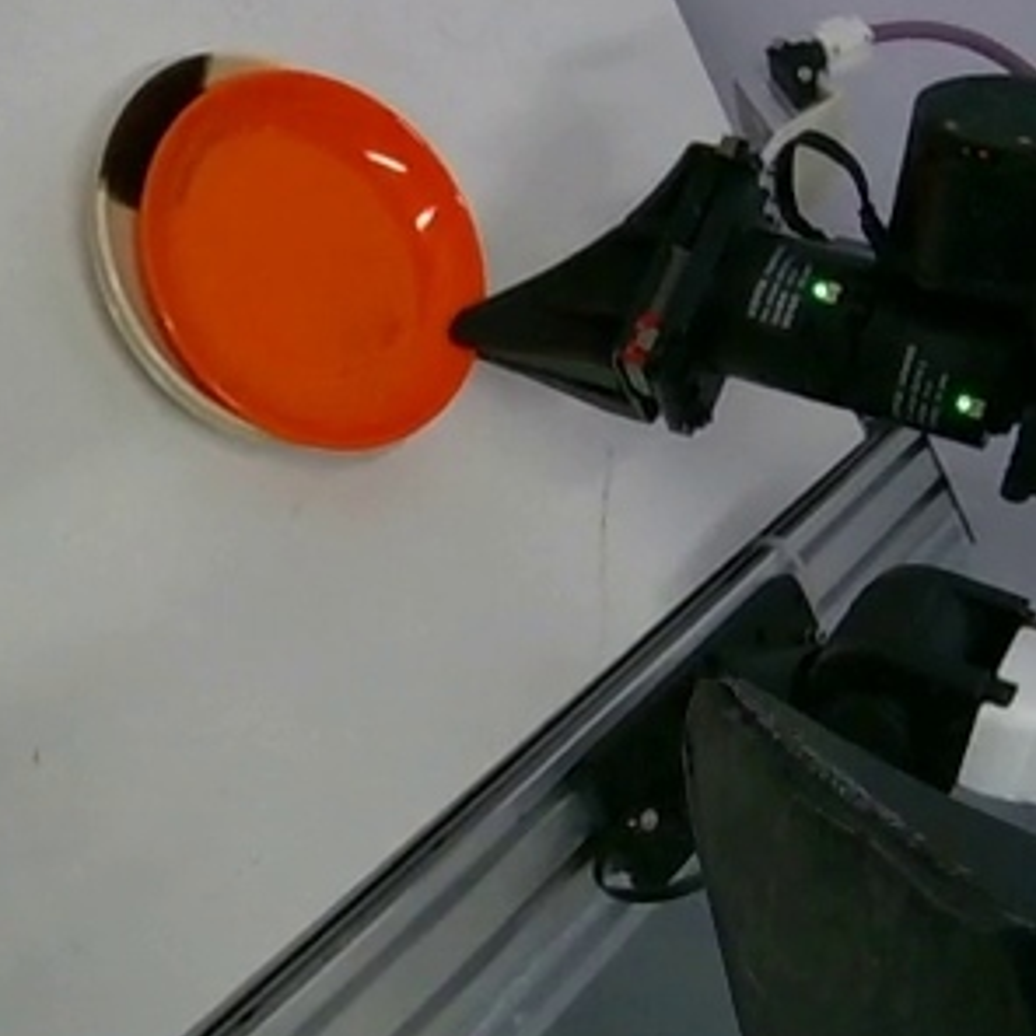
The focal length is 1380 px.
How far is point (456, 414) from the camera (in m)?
0.61
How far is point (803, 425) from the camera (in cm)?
77.4
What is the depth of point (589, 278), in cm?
53.4
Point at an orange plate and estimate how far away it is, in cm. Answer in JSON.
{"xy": [306, 229], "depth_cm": 55.9}
